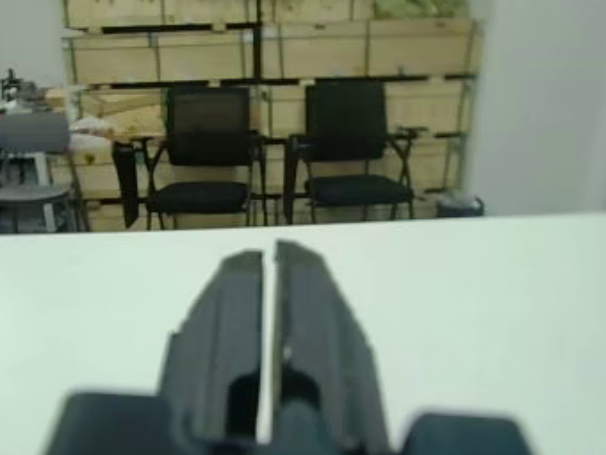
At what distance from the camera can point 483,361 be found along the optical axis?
351 millimetres

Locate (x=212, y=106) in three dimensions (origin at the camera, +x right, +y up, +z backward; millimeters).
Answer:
(-369, 488, -2212)

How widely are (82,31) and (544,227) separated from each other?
2.301 meters

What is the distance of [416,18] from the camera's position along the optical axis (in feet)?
7.705

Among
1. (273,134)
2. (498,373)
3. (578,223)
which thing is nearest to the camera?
(498,373)

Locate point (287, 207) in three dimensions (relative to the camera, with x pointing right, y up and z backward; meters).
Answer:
(-0.062, 0.076, -2.132)

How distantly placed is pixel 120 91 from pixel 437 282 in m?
2.207

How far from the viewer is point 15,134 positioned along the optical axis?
2.133m

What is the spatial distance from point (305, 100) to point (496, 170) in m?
0.785

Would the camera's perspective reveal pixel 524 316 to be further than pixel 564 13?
No

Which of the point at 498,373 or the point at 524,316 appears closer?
the point at 498,373

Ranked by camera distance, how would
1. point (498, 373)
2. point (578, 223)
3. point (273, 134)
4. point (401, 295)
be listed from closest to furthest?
point (498, 373), point (401, 295), point (578, 223), point (273, 134)

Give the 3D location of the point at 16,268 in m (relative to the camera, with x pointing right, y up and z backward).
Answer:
(-0.299, -0.041, -0.528)

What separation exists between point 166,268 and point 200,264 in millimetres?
35

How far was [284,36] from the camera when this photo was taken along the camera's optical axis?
2.300m

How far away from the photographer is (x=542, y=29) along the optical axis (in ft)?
6.706

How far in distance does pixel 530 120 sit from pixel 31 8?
10.215 feet

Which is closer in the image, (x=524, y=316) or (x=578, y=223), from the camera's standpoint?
(x=524, y=316)

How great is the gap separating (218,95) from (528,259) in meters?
1.844

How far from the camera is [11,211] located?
6.473 ft

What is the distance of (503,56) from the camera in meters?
2.085

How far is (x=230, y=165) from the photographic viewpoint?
7.263 feet

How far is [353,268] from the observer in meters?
0.526
